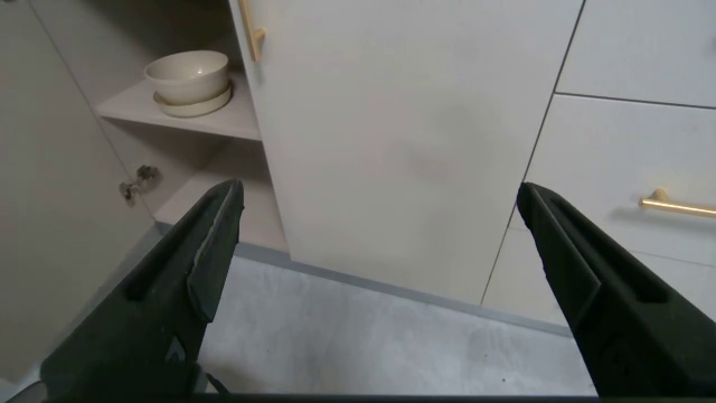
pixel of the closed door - column 404, row 146
